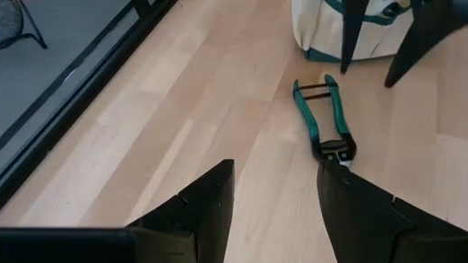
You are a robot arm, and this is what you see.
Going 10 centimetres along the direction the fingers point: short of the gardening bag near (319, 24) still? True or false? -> true
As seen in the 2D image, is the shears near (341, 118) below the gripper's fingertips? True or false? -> False.
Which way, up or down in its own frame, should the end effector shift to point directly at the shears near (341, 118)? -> It's down in the gripper's frame.
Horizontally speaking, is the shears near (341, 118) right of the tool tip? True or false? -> true
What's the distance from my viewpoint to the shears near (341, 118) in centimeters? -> I'd estimate 33.0 centimetres.
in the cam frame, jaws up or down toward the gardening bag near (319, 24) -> Up, in its own frame.
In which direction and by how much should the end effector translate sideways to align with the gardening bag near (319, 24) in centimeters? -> Just about 7.4 centimetres to the right.
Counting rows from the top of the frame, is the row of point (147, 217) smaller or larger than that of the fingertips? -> The row number is larger for point (147, 217).
